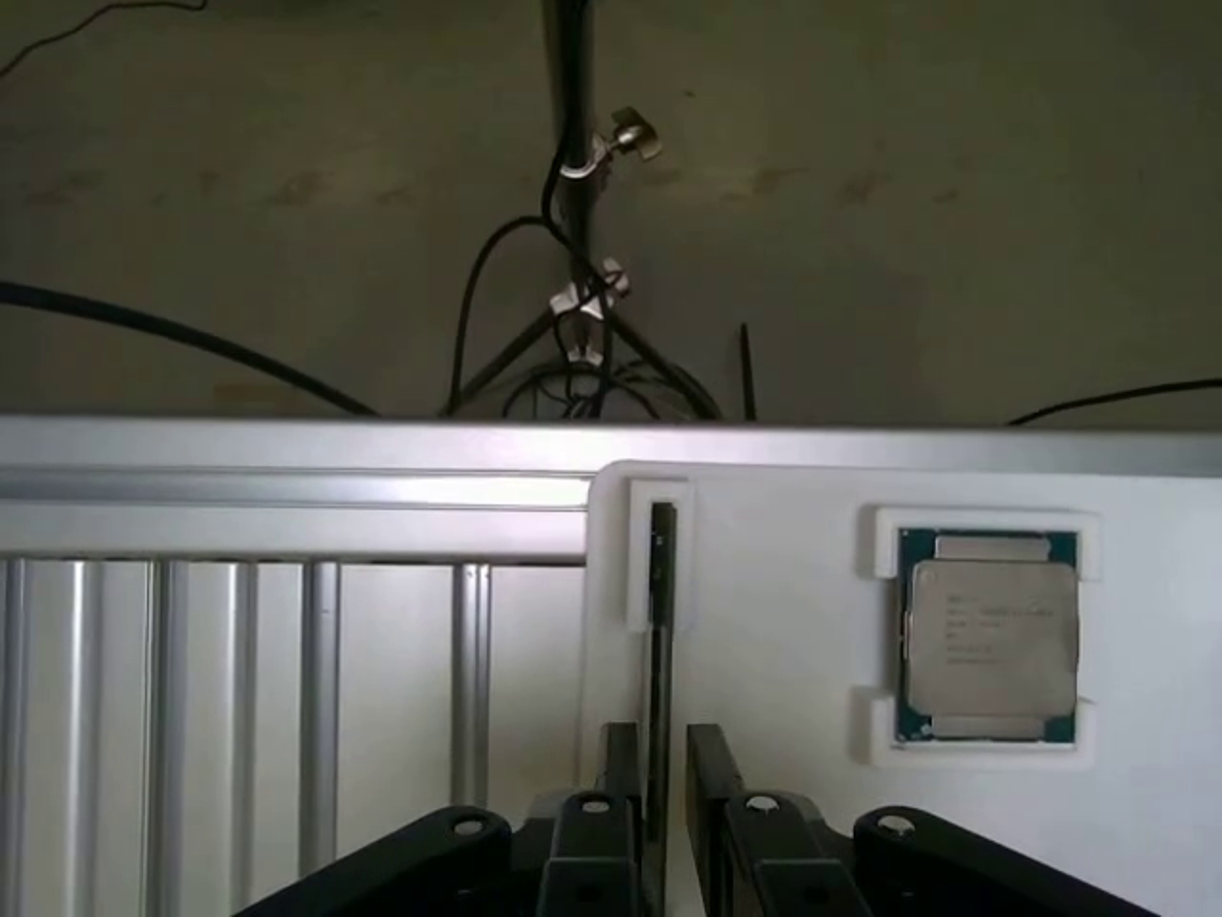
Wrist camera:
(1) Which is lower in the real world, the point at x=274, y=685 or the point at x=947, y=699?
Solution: It's the point at x=274, y=685.
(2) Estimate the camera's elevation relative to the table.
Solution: It's 7.9 inches up.
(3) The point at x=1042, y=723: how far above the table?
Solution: Its height is 0.8 inches.
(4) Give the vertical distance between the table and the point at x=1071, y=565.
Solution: It's 0.8 inches up.
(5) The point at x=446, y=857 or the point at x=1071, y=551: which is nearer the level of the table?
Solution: The point at x=1071, y=551 is lower.
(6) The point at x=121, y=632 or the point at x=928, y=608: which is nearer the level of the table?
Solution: The point at x=121, y=632 is lower.
